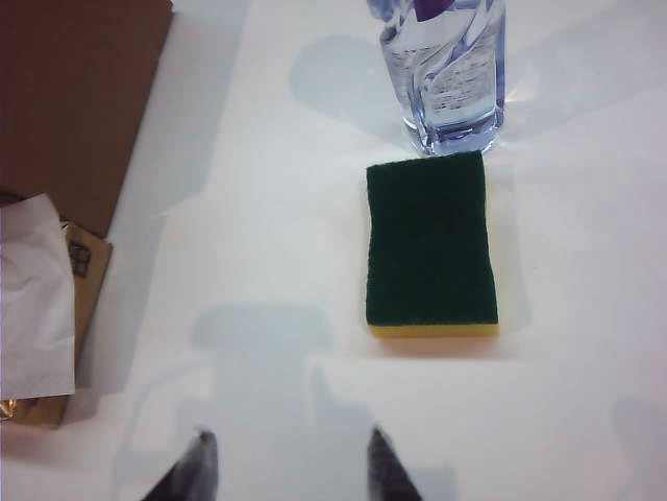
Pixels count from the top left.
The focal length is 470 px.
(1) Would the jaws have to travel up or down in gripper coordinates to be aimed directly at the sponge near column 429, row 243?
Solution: down
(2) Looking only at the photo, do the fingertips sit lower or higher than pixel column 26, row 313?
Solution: lower
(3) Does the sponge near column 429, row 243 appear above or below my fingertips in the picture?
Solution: above
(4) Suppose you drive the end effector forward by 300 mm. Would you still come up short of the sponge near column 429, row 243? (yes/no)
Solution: no
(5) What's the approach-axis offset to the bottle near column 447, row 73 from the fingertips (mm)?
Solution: 191 mm
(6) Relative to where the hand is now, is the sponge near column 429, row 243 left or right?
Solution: right
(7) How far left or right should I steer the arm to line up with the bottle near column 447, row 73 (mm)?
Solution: 60 mm right
